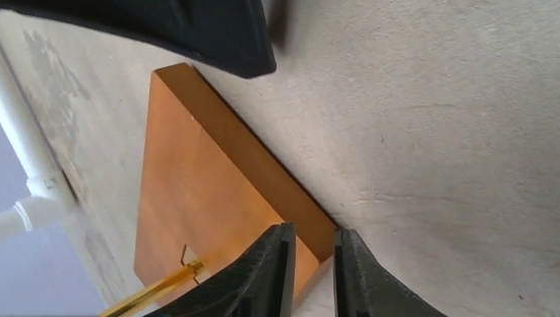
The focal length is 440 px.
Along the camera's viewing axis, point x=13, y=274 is 587 millimeters out.
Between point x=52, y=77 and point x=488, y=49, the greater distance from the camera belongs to point x=52, y=77.
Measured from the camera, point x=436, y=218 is 143 millimeters away.
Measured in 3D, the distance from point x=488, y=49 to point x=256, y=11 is 69 millimeters.
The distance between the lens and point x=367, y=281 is 95 millimeters.
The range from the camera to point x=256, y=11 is 135 millimeters.
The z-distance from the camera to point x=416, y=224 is 151 millimeters.
